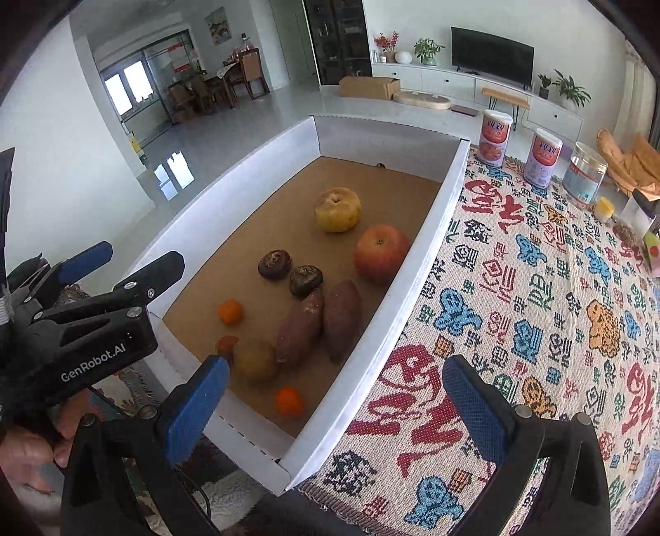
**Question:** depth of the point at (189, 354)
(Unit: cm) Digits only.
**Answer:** 27.5

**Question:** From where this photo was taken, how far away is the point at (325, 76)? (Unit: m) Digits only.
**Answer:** 2.490

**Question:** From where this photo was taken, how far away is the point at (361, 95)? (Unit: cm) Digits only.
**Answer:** 223.2

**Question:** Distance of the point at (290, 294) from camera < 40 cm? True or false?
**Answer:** true

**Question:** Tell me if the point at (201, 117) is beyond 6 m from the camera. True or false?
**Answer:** false

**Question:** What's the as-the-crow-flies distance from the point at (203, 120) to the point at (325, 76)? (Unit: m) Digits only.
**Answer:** 2.069

